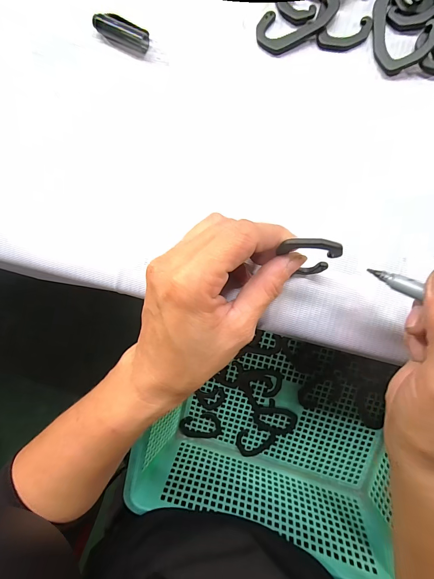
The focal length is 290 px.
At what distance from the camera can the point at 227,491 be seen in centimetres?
32.9

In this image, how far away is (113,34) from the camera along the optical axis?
0.202 meters

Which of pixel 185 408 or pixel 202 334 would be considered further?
pixel 185 408

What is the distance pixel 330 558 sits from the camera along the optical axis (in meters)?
0.289

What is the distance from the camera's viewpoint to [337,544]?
0.304 metres

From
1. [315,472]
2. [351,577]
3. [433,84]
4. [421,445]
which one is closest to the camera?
[421,445]

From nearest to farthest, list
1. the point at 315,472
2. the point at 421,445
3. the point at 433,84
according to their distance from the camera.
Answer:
the point at 421,445, the point at 433,84, the point at 315,472

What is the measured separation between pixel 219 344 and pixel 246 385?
0.775ft

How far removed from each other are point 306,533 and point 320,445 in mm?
93

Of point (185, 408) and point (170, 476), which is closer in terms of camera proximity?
point (170, 476)

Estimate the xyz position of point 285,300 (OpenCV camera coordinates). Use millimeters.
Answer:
(47, 8, 201)

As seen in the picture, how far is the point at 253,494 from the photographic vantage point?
0.332 m

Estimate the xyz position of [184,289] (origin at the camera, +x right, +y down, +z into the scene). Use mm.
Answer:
(-15, 0, 138)

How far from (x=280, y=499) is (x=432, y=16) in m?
0.441

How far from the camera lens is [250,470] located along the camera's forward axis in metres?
0.364

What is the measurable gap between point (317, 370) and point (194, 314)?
0.866 ft

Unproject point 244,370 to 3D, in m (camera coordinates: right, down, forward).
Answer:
(0.035, 0.101, 0.367)

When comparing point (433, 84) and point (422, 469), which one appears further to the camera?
point (433, 84)

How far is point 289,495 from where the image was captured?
1.119ft

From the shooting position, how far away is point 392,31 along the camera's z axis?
19.2 centimetres

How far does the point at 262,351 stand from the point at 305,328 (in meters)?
0.167

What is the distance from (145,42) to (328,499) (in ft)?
1.585

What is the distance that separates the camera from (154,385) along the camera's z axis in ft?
0.539
